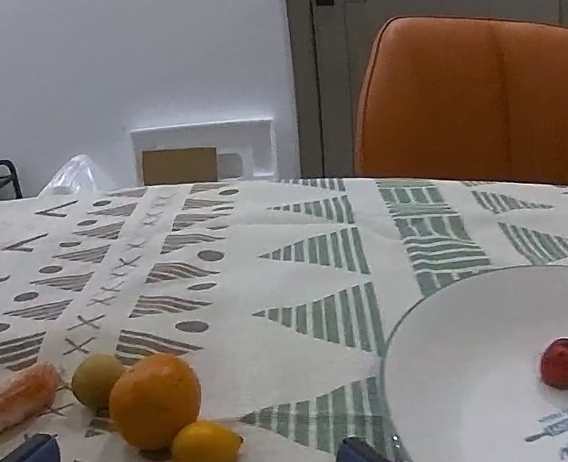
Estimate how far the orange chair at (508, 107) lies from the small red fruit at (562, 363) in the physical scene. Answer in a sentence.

Going straight from the small red fruit at (562, 363) to the orange chair at (508, 107) covers 61.1cm.

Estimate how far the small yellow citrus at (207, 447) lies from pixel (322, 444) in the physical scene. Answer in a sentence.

Going straight from pixel (322, 444) to the small yellow citrus at (207, 447) covers 5.0cm.

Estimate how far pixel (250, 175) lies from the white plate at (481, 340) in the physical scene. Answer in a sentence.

Going straight from the white plate at (481, 340) to pixel (250, 175) covers 153.7cm.

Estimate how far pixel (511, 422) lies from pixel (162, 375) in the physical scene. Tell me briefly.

Going straight from pixel (162, 375) to pixel (511, 422) covers 15.5cm.

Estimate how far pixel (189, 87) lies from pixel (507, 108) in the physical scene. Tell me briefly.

Going straight from pixel (507, 108) to pixel (189, 87) covers 115.2cm.

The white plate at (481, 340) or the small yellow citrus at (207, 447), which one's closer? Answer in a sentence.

Comparing the small yellow citrus at (207, 447) with the white plate at (481, 340), the nearer to the camera is the small yellow citrus.

